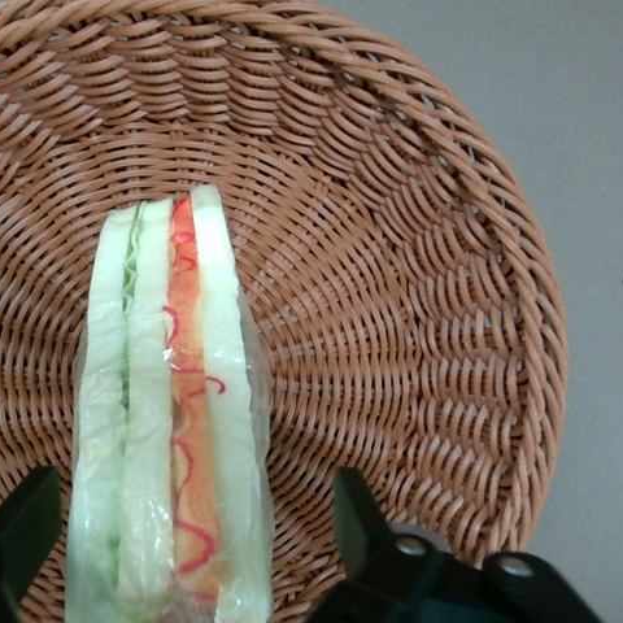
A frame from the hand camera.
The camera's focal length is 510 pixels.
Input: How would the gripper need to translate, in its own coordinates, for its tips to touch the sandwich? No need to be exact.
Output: Travel 0 in to the left, 1 in up and 1 in back.
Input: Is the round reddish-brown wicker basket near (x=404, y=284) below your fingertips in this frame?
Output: No.
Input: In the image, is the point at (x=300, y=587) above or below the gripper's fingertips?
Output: The point at (x=300, y=587) appears below the gripper's fingertips in the image.
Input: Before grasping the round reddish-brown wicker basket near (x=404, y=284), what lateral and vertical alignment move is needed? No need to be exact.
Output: 3 in to the right and 2 in up, roughly.
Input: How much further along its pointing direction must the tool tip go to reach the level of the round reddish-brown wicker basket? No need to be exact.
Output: Still 3 in.
